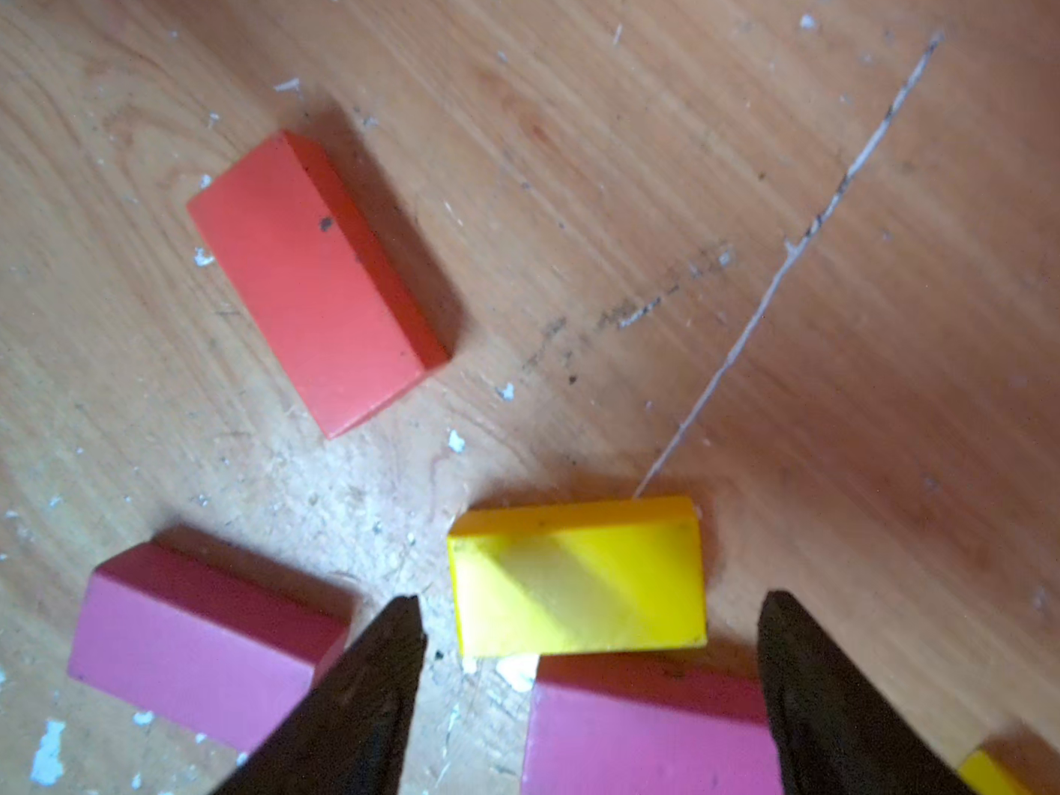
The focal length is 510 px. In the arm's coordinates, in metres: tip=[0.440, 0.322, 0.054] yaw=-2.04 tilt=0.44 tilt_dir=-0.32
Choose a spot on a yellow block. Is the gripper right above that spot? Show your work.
Yellow block: pixel (570, 578)
Where the gripper would land: (602, 571)
Gap right in the image ≈ -0.007 m
Gap up in the image ≈ -0.002 m
Image right, in the arm's axes = (cos(yaw), sin(yaw)) = (cos(-2.04), sin(-2.04)) = (-0.452, -0.892)
Image up, in the arm's axes = (-sin(yaw), cos(yaw)) = (0.892, -0.452)
Move = gap right × image right + gap up × image up = -0.007 × (-0.452, -0.892) + (-0.002) × (0.892, -0.452) = (0.001, 0.007) m
New position = tip + move = (0.440, 0.322) + (0.001, 0.007) = (0.441, 0.329) m
Length of the move = √(0.001² + 0.007²) = 0.007 m
Lined up (within 0.02 m)? 0.007 < 0.02, so yes
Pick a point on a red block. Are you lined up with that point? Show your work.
Red block: pixel (289, 238)
Where the gripper would land: (602, 571)
Gap right in the image ≈ -0.073 m
Gap up in the image ≈ 0.071 m
Image right, in the arm's axes = (cos(yaw), sin(yaw)) = (cos(-2.04), sin(-2.04)) = (-0.452, -0.892)
Image up, in the arm's axes = (-sin(yaw), cos(yaw)) = (0.892, -0.452)
Move = gap right × image right + gap up × image up = -0.073 × (-0.452, -0.892) + 0.071 × (0.892, -0.452) = (0.096, 0.033) m
New position = tip + move = (0.440, 0.322) + (0.096, 0.033) = (0.536, 0.355) m
Length of the move = √(0.096² + 0.033²) = 0.102 m
Lined up (within 0.02 m)? 0.102 ≥ 0.02, so no
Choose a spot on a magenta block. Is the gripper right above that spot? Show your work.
Magenta block: pixel (199, 647)
Where the gripper would land: (602, 571)
Gap right in the image ≈ -0.099 m
Gap up in the image ≈ -0.022 m
Image right, in the arm's axes = (cos(yaw), sin(yaw)) = (cos(-2.04), sin(-2.04)) = (-0.452, -0.892)
Image up, in the arm's axes = (-sin(yaw), cos(yaw)) = (0.892, -0.452)
Move = gap right × image right + gap up × image up = -0.099 × (-0.452, -0.892) + (-0.022) × (0.892, -0.452) = (0.025, 0.098) m
New position = tip + move = (0.440, 0.322) + (0.025, 0.098) = (0.465, 0.420) m
Length of the move = √(0.025² + 0.098²) = 0.101 m
Lined up (within 0.02 m)? 0.101 ≥ 0.02, so no
